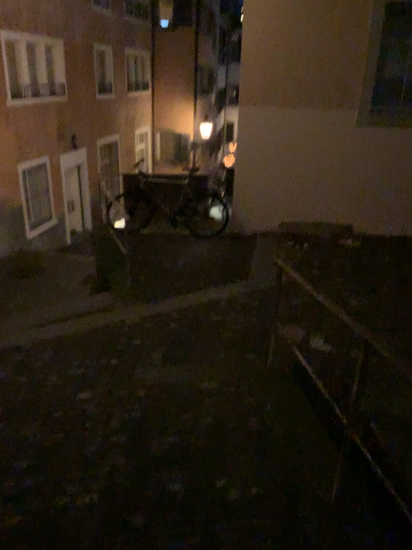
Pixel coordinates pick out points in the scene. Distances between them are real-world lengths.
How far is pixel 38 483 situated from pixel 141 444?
0.50m

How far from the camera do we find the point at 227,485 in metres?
1.94

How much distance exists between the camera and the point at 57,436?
240 centimetres

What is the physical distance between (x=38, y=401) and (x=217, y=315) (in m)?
1.91

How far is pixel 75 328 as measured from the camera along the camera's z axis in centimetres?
411

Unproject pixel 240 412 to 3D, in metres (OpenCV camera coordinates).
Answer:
(0.20, 0.80, 2.57)

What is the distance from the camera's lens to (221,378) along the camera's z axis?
3074 millimetres

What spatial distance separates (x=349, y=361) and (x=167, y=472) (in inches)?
80.7

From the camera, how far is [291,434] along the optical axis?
236 centimetres

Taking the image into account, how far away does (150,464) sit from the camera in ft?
6.99

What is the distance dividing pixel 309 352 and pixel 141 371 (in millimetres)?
1418

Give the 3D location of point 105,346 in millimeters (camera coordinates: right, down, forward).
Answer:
(-807, 620, 3707)

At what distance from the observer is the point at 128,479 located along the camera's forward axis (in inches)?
78.8

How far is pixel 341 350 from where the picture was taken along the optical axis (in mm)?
3752

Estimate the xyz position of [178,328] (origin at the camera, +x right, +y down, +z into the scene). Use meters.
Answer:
(-0.24, 0.52, 4.04)

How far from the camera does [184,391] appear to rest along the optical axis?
288 cm
